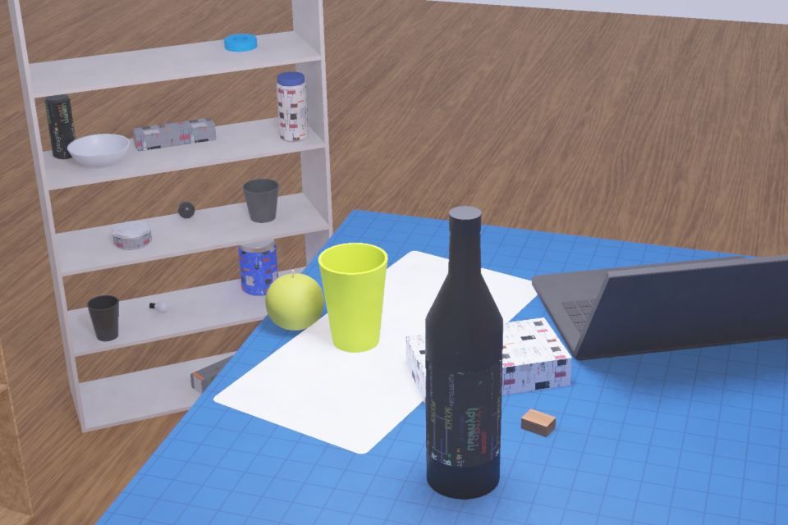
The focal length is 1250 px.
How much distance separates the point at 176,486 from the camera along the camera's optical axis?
1291mm

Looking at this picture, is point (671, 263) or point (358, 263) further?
point (671, 263)

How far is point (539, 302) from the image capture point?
1.62 metres

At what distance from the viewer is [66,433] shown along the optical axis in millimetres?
2851

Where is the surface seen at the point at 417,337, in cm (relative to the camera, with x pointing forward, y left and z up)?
(147.3, -2.8, -8.8)

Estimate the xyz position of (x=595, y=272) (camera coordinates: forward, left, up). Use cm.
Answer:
(166.9, -26.9, -1.4)

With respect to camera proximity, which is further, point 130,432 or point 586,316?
point 130,432

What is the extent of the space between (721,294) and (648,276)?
0.388 ft

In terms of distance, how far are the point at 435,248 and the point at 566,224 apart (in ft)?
6.81

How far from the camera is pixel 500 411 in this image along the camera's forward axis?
1.24m

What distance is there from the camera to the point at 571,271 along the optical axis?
167.2cm

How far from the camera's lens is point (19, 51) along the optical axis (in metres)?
2.53

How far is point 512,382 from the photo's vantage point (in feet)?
4.67

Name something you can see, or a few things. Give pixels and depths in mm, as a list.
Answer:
- laptop [667,305]: 1407 mm
- block [538,422]: 1356 mm

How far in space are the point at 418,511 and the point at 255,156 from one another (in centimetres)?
157.9

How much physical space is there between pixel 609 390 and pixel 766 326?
0.717 ft

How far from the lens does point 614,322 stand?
142.4 cm

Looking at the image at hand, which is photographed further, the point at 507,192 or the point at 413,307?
the point at 507,192
